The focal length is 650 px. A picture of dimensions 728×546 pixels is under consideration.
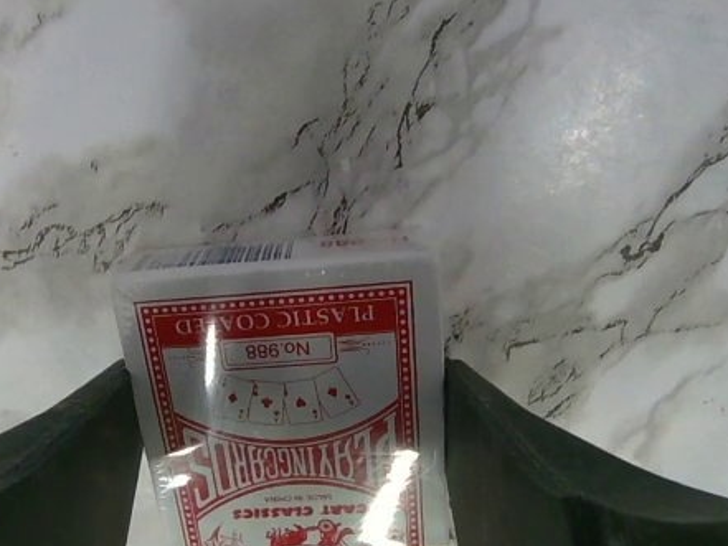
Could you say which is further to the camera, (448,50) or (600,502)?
(448,50)

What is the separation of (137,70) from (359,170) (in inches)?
1.96

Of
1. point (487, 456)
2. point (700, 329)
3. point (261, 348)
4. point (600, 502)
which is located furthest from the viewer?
point (700, 329)

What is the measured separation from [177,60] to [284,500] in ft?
0.31

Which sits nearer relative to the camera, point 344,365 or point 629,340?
point 344,365

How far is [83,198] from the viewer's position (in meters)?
0.14

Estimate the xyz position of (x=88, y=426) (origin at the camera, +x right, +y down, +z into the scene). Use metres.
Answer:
(-0.046, 0.025, 0.103)

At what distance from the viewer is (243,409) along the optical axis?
0.13 meters

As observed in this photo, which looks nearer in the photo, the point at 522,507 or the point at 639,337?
the point at 522,507

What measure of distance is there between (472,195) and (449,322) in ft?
0.10

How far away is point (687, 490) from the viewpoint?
7.7 cm

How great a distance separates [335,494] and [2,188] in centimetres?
9.8

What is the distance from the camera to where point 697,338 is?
0.15 metres

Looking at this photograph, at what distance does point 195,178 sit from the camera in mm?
137

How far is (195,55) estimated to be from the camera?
0.13 m

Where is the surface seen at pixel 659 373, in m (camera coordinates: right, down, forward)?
(0.069, 0.024, 0.156)

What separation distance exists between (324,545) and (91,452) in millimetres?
62

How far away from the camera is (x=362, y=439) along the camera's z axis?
5.31 inches

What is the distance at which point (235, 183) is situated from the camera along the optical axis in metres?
0.14

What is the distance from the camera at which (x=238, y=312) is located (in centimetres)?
12.5

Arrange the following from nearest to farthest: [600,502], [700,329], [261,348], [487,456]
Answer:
1. [600,502]
2. [487,456]
3. [261,348]
4. [700,329]

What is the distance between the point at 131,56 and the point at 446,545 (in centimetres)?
12.5

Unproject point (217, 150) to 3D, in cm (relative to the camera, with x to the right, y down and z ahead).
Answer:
(-3.1, -2.6, 13.6)
